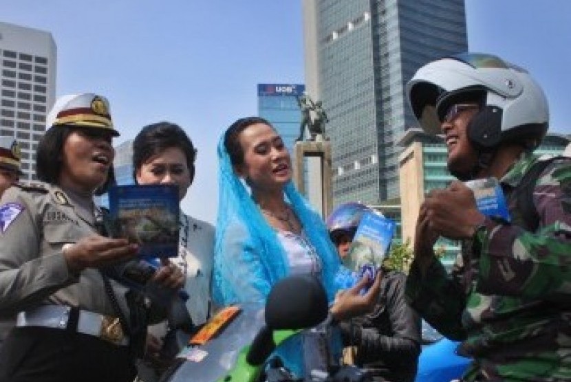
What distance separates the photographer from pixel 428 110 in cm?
301

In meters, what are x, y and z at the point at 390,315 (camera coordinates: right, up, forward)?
(0.67, -0.79, 4.48)

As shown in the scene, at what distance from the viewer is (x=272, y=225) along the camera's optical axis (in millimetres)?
3320

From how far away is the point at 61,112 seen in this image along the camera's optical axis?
3.03 m

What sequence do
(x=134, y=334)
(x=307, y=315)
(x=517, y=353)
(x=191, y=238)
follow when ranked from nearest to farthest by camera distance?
1. (x=307, y=315)
2. (x=517, y=353)
3. (x=134, y=334)
4. (x=191, y=238)

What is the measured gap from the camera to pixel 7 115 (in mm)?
72562

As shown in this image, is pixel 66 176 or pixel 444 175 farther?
pixel 444 175

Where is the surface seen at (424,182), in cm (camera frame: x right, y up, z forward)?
(1470, 91, 7431)

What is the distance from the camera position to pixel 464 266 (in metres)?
2.58

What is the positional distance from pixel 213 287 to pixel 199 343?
132 cm

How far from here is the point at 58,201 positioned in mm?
2818

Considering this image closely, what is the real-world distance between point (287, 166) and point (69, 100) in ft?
3.47

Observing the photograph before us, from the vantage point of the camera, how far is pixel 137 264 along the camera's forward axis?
2.86 metres

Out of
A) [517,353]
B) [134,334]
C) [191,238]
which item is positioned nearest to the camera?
[517,353]

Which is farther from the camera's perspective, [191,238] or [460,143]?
[191,238]

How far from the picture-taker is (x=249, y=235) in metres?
3.08

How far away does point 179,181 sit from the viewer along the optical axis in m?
3.63

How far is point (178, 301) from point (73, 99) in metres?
1.08

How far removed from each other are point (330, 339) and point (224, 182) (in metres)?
1.39

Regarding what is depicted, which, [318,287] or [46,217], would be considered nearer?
[318,287]

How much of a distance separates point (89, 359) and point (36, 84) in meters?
80.9

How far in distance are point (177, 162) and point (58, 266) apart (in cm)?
128

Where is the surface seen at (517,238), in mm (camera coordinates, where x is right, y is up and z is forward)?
(633, -129, 1911)
